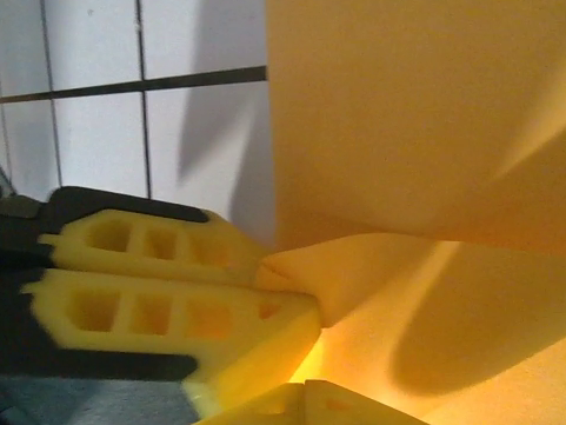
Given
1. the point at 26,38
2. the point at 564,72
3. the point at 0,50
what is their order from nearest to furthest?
the point at 564,72 < the point at 26,38 < the point at 0,50

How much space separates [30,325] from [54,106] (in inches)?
7.36

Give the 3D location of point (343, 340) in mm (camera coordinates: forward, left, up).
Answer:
(115, -15, -32)

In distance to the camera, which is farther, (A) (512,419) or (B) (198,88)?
(B) (198,88)

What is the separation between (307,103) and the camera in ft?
0.380

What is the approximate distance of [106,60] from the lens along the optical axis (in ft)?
0.636

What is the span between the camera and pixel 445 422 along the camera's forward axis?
9.7cm

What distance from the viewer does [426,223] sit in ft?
0.315

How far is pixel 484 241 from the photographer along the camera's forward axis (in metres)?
0.087

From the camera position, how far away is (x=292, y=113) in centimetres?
12.0

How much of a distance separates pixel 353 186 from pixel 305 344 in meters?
0.040

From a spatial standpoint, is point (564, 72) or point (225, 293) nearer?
point (564, 72)

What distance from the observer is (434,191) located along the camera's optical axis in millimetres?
94

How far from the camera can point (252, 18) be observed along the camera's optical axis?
0.127 m

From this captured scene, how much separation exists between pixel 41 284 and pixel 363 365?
0.075 m

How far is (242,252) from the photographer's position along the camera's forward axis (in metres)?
0.119

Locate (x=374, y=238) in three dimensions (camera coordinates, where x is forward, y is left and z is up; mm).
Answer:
(105, -21, -6)

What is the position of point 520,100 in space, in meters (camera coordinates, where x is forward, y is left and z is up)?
(0.080, -0.041, 0.019)

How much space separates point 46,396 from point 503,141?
9.6 cm

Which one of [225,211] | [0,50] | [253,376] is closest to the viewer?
[253,376]

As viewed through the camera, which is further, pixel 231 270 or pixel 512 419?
pixel 231 270

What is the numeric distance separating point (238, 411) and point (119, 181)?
0.146 m
